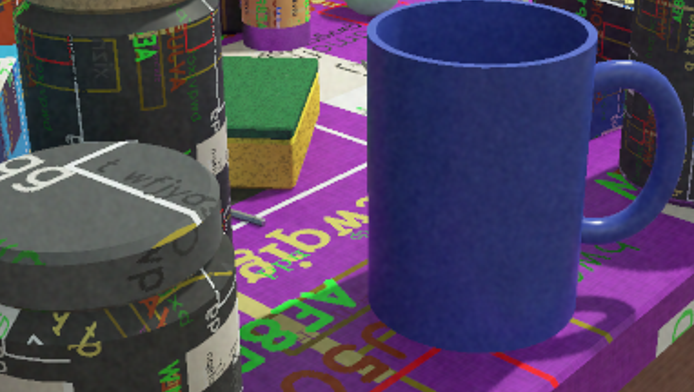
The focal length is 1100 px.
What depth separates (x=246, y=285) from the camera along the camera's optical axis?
0.42 metres

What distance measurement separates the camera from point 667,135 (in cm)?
38.5

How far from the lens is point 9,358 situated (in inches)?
9.45

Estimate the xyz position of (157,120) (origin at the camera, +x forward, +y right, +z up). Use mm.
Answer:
(322, -56, 22)

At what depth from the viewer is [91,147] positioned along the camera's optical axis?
0.921ft

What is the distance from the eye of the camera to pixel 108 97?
1.035 ft

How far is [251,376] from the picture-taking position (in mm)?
368

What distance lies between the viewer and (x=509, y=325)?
0.38 meters

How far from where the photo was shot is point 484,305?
37.0 centimetres

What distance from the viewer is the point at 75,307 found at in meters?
0.23
